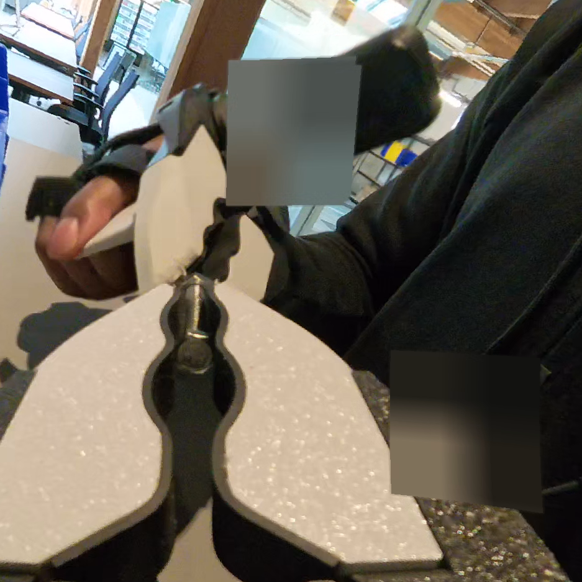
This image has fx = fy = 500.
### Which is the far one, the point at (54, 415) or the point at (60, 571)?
The point at (54, 415)

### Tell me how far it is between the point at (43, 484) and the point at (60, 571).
14mm

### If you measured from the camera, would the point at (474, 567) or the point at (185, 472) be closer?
The point at (474, 567)

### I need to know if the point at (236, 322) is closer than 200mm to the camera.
Yes

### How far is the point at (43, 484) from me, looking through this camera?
65mm

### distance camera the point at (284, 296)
384mm

